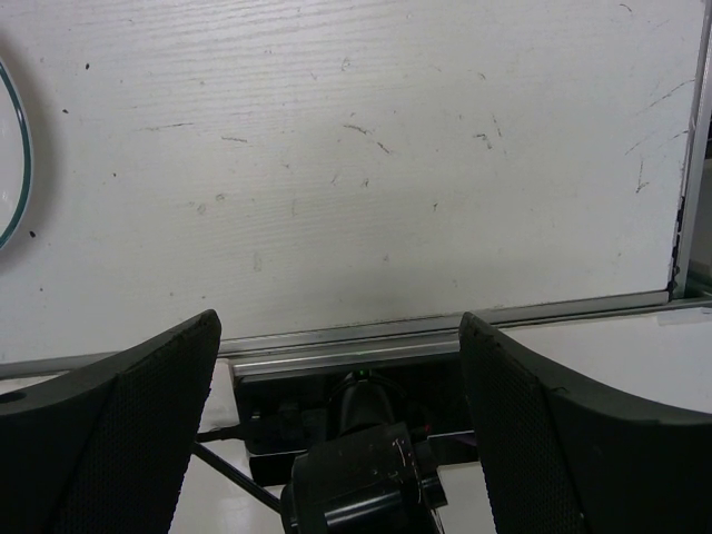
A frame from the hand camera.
Distance of the point at x=643, y=381 from the lens?
That's 359 millimeters.

What is the depth value of the point at x=508, y=112?
It's about 287 millimeters away.

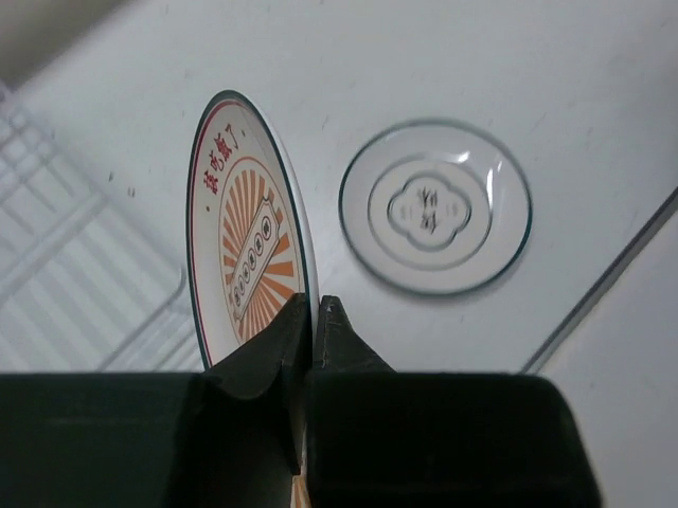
Distance of the point at x=114, y=74 from the lens?
That's 546 millimeters.

What is the depth value of the point at x=424, y=107?
It's about 493 millimeters away.

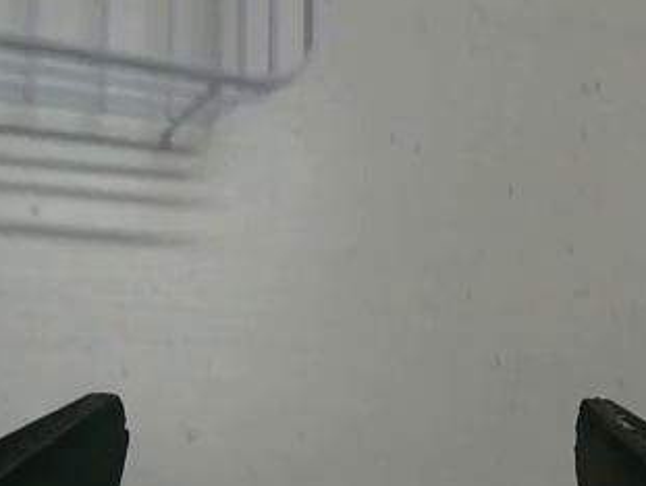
Distance of the point at x=480, y=451 from the lens?
That's 427 millimeters.

What is the depth value of the point at x=377, y=19?
It's about 462 millimeters away.

